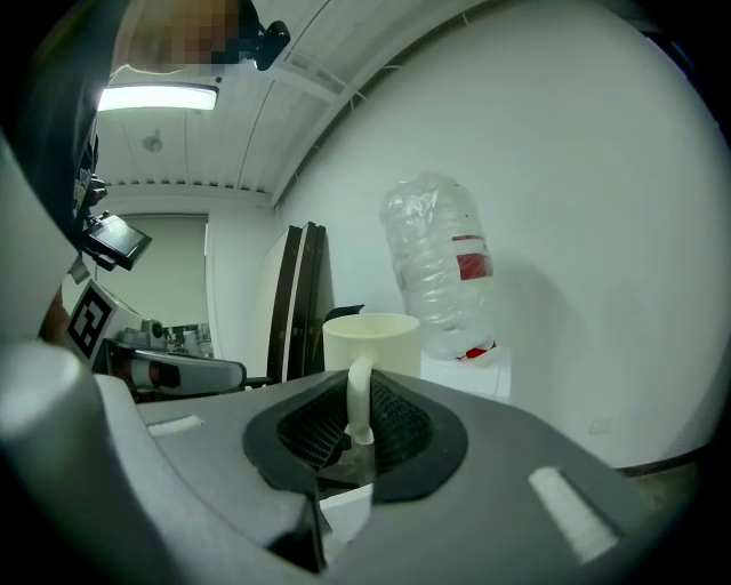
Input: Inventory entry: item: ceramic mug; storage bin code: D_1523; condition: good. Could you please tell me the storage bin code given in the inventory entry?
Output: The storage bin code is D_1523.
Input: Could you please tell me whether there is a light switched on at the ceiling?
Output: Yes, a light on the ceiling is switched on.
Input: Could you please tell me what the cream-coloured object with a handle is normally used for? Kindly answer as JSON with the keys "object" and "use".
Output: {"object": "mug", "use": "holding drinks such as coffee or tea"}
Input: Which is closer to where the photo was taken from, the spot at (290, 288) or the spot at (331, 375)? Return JSON.
Output: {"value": "spot at (331, 375)"}
Input: need distance the cup at (371, 343) to the spot at (362, 137)
(Unit: inches) Round it. Return JSON.
Output: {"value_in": 60}
Input: For the spot at (297, 354) and the cup at (371, 343), which is farther from the camera? Return JSON.
Output: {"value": "spot at (297, 354)"}
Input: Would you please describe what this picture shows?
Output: A wide-angle view from a gripper shows a cream mug just ahead of its dark jaws, with a clear plastic-wrapped bundle, a plain pale wall and some leaning panels behind it in an indoor room.
